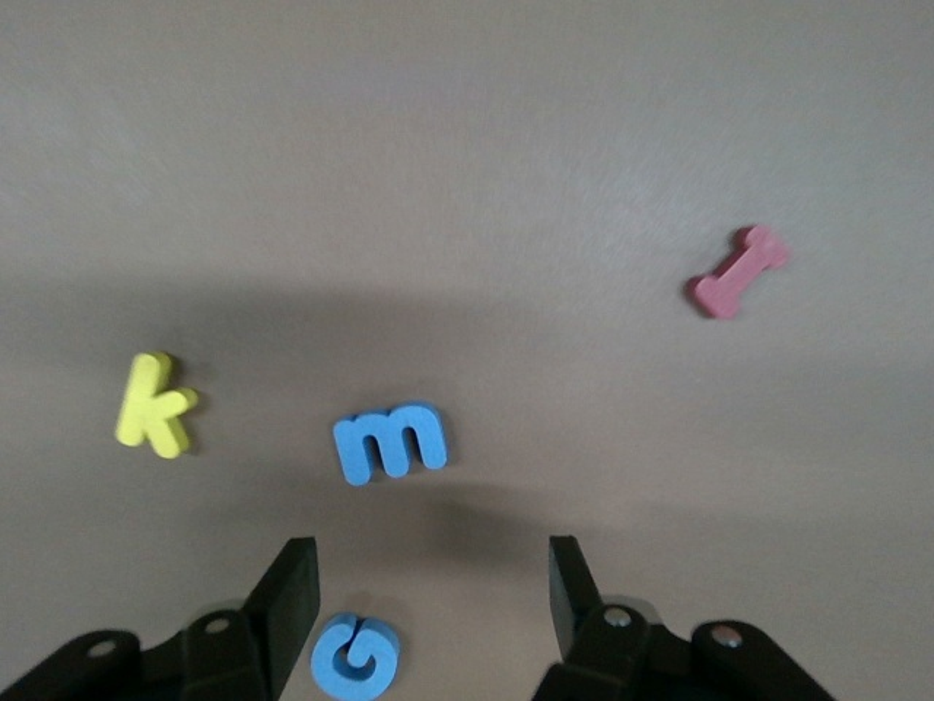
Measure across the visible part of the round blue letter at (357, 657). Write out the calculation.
True size: about 3.2 cm
Edges: (311, 657), (399, 657)
Size in pixels = 399 - 311 = 88 px
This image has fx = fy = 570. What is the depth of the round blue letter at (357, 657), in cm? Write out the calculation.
Depth = focal length * true size / size in pixels = 570 * 3.2 / 88 = 20.7 cm
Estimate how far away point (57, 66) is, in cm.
18.7
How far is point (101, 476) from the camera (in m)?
0.21
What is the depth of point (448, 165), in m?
0.19
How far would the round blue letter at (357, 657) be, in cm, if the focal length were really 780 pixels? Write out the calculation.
Depth = focal length * true size / size in pixels = 780 * 3.2 / 88 = 28.4 cm
